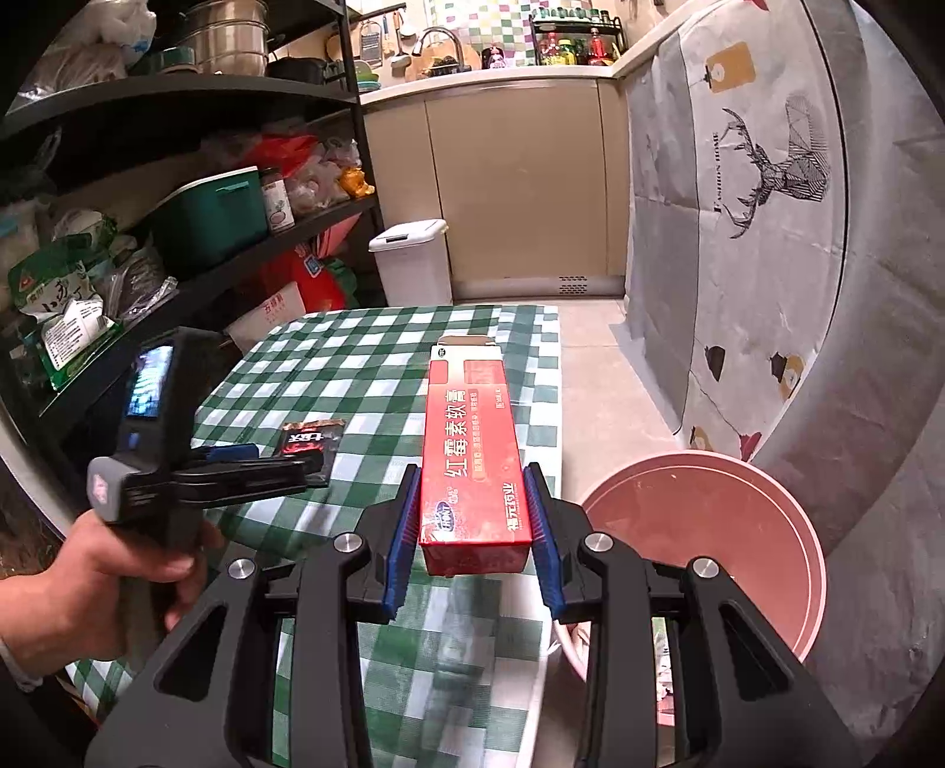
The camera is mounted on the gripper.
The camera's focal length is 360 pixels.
To grasp the box seen at <473, 516>, the gripper must open about 3.3 centimeters.
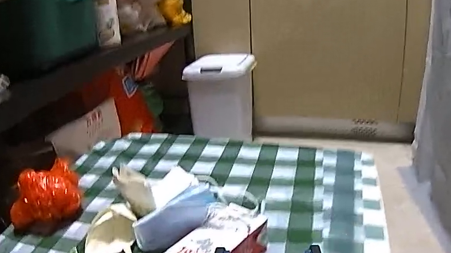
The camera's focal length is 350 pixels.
To grasp the blue face mask, the gripper must open about 3.6 centimeters.
